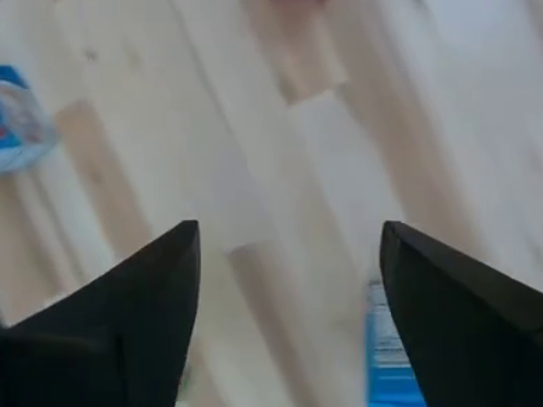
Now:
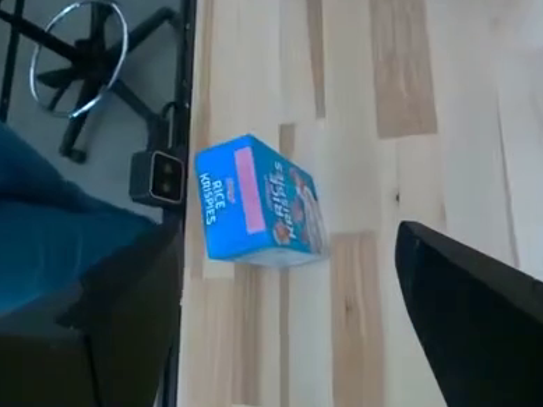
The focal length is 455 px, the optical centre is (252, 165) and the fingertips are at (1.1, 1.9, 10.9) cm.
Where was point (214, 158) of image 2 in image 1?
out of view
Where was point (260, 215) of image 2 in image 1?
out of view
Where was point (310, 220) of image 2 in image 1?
[13, 113]
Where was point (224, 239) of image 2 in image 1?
out of view
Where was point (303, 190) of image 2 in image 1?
out of view
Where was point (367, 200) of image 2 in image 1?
[68, 67]
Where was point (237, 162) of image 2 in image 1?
out of view
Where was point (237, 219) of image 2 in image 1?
out of view
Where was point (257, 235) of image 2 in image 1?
out of view
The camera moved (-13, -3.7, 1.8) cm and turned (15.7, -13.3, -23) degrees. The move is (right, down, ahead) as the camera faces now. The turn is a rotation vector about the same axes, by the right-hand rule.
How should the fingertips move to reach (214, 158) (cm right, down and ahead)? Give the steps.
Match in image 1: out of view, so can't triangulate
Depth by eye ≈ 29.4 cm
Right of the camera = (x - centre x) · depth / focal length = (214 - 252) · 29.4 / 455 = -2.5 cm
Down from the camera = (y - centre y) · depth / focal length = (158 - 165) · 29.4 / 455 = -0.5 cm
From the fingertips = (right, down, depth) - fingertips = (-2.5, -0.5, 29.4) - (1.1, 1.9, 10.9) = (-3.6, -2.4, 18.5) cm
Between the fingers? no
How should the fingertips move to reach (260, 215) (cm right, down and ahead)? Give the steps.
Match in image 1: out of view, so can't triangulate
Depth by eye ≈ 27.0 cm
Right of the camera = (x - centre x) · depth / focal length = (260 - 252) · 27.0 / 455 = 0.5 cm
Down from the camera = (y - centre y) · depth / focal length = (215 - 165) · 27.0 / 455 = 3.0 cm
From the fingertips = (right, down, depth) - fingertips = (0.5, 3.0, 27.0) - (1.1, 1.9, 10.9) = (-0.6, 1.1, 16.1) cm
Between the fingers? no
